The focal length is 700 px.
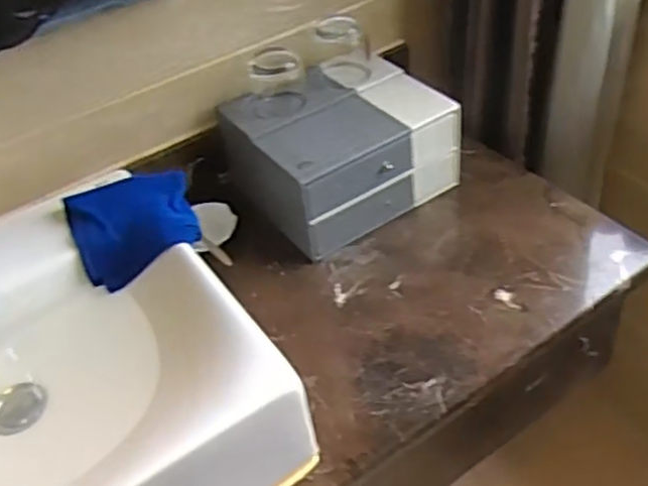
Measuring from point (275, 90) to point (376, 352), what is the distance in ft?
1.26

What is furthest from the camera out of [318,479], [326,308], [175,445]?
[326,308]

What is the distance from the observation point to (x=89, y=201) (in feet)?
2.69

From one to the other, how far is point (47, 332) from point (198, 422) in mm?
255

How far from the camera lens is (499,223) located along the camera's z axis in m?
0.92

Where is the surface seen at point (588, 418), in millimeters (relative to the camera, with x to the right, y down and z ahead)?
(502, 334, 1310)

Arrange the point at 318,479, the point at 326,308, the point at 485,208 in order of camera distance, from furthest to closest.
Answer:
the point at 485,208 → the point at 326,308 → the point at 318,479

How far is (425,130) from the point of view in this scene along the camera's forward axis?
909 mm

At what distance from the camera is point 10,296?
777 millimetres

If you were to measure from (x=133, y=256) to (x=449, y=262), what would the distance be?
386mm

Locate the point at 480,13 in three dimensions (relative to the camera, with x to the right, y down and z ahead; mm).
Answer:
(243, -357, 1076)

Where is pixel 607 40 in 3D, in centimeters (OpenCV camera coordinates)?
(40.6, -28.9, 98.6)

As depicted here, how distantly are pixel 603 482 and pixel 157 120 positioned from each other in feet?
3.36

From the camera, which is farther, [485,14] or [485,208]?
[485,14]

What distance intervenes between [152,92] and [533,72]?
56.4cm

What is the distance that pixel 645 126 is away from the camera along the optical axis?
3.581 feet

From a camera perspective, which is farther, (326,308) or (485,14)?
(485,14)

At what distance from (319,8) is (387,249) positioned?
0.39 m

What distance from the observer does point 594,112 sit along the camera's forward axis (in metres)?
1.07

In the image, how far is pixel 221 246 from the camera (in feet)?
3.02

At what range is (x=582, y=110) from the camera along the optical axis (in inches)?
41.76

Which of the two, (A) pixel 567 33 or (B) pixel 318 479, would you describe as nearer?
(B) pixel 318 479

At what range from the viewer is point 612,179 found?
46.06 inches
